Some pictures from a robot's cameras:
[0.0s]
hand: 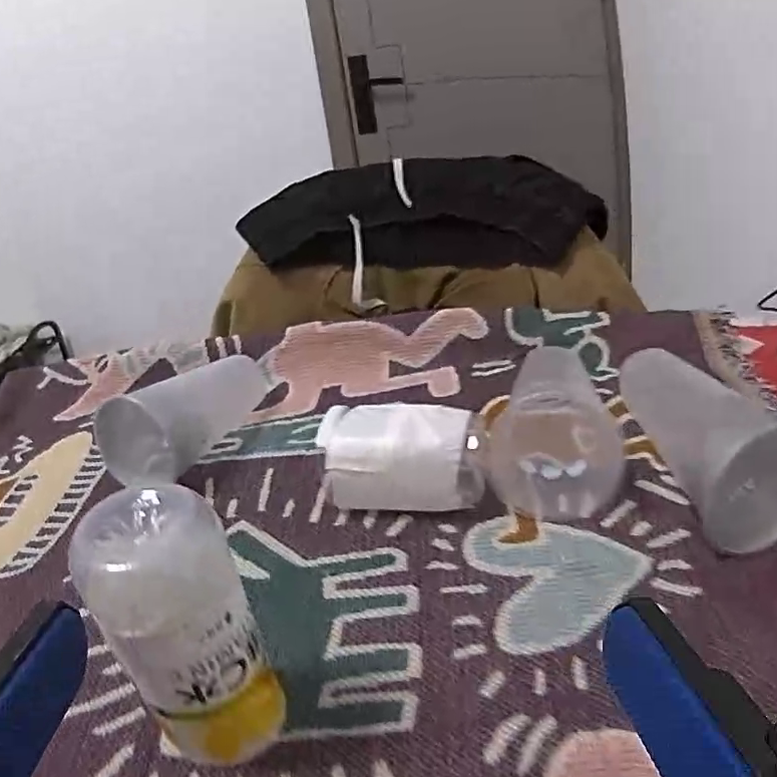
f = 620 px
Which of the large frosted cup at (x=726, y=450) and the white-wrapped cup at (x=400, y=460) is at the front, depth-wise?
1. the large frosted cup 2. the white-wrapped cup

1. the large frosted cup

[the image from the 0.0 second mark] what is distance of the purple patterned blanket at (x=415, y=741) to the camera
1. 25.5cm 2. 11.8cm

1. 25.5cm

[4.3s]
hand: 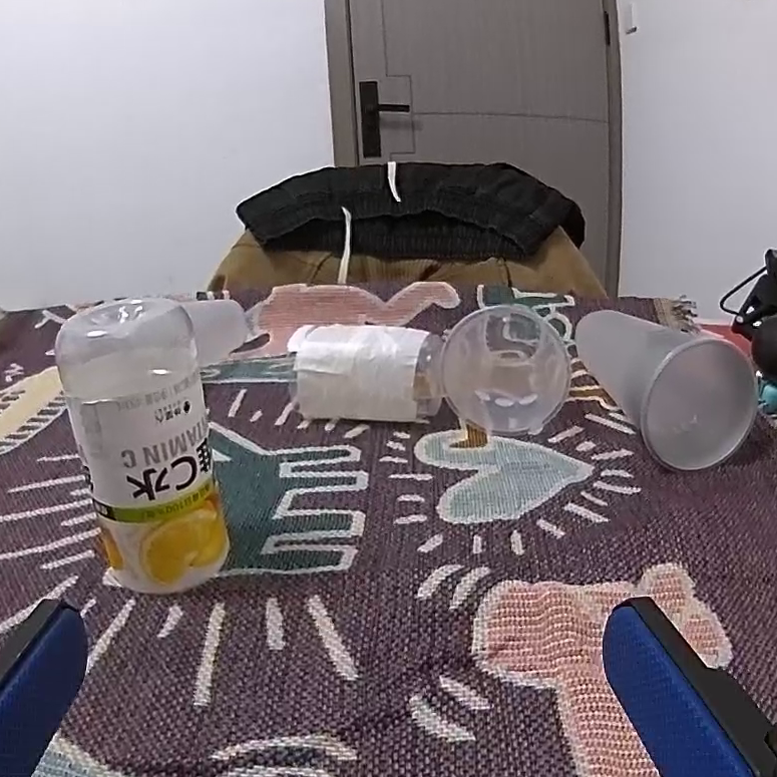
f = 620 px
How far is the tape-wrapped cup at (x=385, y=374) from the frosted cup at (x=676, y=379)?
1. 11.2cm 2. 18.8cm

2. 18.8cm

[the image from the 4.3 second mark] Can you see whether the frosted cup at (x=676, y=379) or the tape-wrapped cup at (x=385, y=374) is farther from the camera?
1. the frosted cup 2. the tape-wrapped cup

2. the tape-wrapped cup

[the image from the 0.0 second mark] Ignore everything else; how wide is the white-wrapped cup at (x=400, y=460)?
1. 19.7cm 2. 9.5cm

2. 9.5cm

